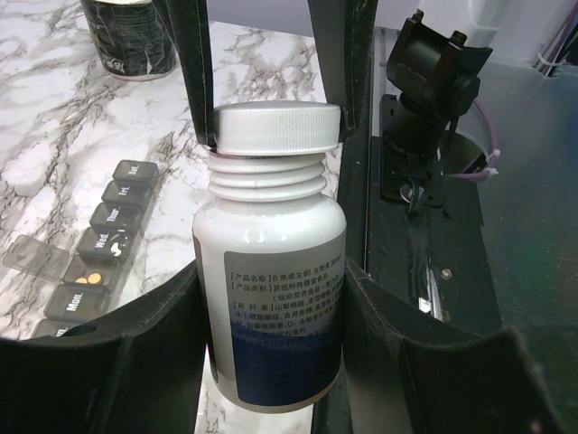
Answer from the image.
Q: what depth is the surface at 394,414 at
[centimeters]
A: 6.9
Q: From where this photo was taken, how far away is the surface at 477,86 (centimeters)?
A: 33.2
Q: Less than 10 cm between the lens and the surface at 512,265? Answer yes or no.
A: No
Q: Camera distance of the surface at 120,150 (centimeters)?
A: 40.2
